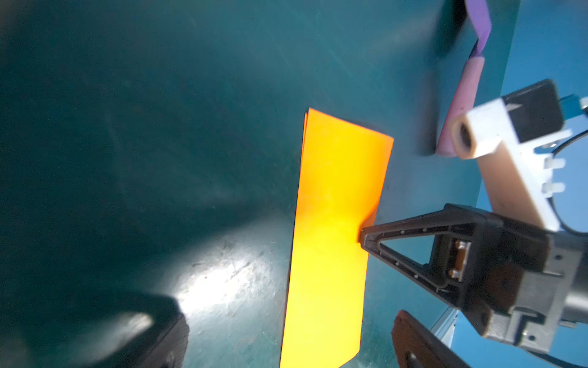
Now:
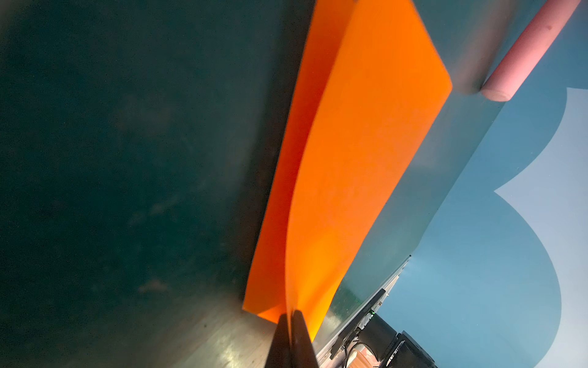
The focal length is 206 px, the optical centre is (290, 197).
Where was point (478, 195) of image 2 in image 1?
hidden
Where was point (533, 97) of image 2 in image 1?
hidden
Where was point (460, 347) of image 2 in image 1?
out of view
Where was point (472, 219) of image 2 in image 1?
hidden
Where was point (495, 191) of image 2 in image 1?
hidden
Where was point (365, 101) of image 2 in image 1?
[321, 199]
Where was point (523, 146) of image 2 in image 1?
hidden
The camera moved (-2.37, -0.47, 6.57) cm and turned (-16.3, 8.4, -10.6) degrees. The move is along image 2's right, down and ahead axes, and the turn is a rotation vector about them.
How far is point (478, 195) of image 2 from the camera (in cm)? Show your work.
Same point in image 1: hidden, so can't triangulate
Estimated depth ~ 47.9 cm
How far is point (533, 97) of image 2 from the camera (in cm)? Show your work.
Same point in image 1: hidden, so can't triangulate
Estimated depth ~ 40.5 cm
